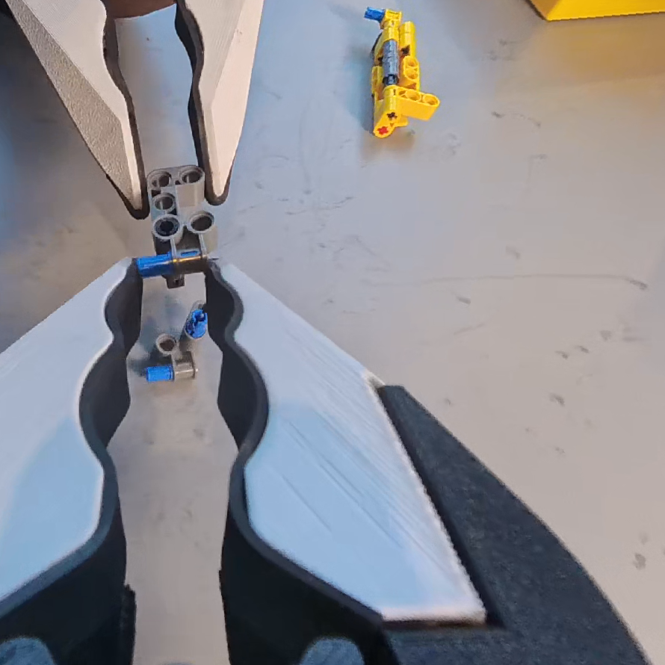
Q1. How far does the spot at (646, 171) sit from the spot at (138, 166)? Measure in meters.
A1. 0.262 m

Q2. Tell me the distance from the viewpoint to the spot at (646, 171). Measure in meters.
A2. 0.328 m

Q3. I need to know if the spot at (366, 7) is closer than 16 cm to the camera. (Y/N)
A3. N

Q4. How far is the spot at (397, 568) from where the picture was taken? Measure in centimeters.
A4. 7.2 cm

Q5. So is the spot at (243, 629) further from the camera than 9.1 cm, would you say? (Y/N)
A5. Y

